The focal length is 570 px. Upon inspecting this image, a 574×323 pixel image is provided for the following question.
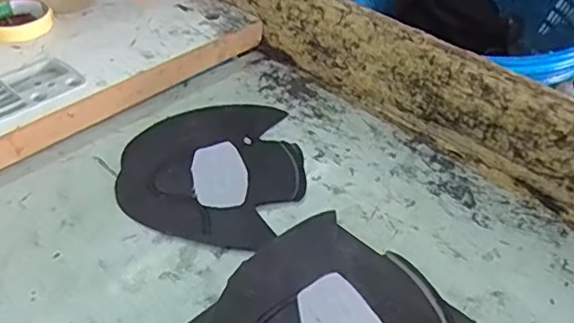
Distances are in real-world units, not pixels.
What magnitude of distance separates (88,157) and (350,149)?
0.288 m

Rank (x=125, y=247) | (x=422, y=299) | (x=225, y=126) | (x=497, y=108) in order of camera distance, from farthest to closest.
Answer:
(x=225, y=126) > (x=497, y=108) > (x=125, y=247) > (x=422, y=299)

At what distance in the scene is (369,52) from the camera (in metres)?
0.667

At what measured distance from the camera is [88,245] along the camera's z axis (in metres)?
0.509

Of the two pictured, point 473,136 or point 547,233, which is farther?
point 473,136

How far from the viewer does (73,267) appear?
0.493 m

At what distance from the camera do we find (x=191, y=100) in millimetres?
704

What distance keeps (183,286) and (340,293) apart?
137 mm

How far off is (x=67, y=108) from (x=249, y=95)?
0.710 ft

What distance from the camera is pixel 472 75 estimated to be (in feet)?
1.897

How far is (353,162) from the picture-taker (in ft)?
2.035

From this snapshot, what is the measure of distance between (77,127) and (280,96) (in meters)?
0.244

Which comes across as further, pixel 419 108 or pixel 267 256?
pixel 419 108

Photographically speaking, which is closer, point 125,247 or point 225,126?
point 125,247

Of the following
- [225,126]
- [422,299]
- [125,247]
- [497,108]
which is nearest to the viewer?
[422,299]

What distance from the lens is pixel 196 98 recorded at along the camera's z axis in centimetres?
70.6

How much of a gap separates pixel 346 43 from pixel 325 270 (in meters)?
0.326

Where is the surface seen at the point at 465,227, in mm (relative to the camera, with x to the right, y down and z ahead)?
(173, 64, 551)

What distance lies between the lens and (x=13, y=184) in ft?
1.858

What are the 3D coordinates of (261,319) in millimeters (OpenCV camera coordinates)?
(-19, 118, 424)

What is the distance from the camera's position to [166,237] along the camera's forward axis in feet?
1.713

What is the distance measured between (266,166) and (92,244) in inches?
7.49

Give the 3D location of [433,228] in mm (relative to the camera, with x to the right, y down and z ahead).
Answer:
(142, 65, 549)
